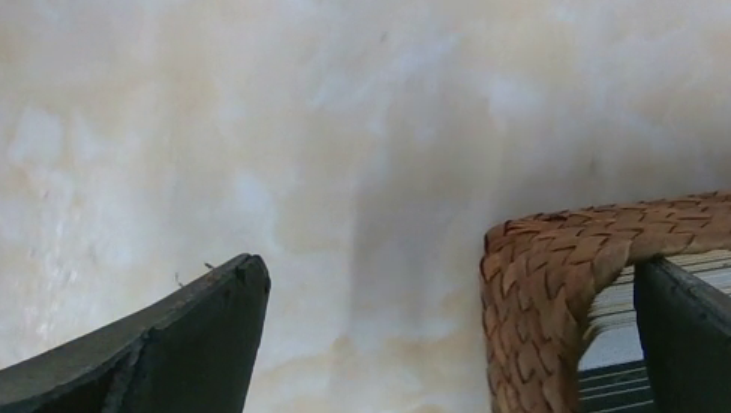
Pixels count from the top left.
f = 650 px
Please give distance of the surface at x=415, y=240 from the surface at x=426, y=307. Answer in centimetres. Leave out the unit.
2.2

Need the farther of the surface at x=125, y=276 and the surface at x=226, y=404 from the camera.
surface at x=125, y=276

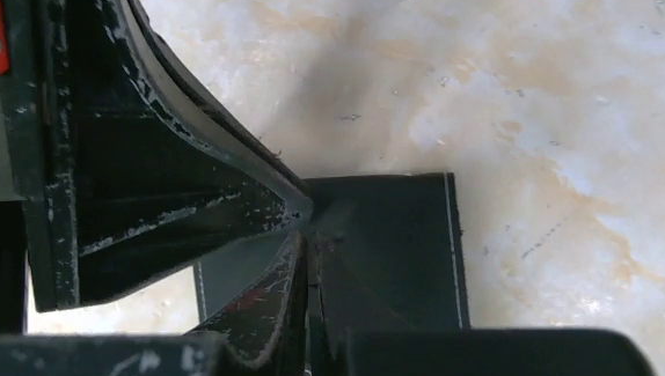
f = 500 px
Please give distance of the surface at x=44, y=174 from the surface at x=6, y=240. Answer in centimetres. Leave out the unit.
2.6

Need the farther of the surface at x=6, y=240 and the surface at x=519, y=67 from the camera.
surface at x=519, y=67

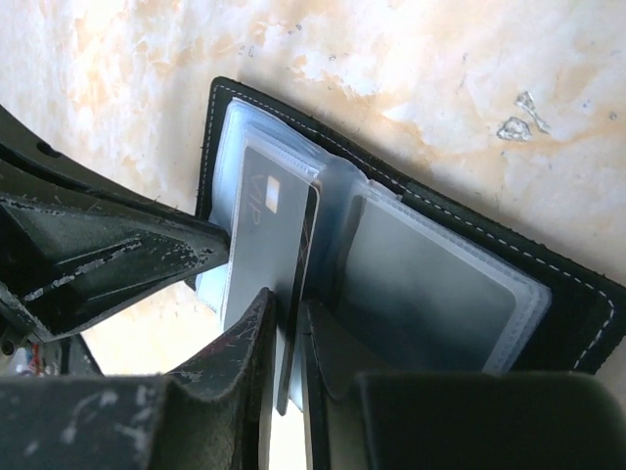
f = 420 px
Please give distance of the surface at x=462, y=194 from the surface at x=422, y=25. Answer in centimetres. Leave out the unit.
5.0

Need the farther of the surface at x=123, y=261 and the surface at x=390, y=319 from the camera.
surface at x=123, y=261

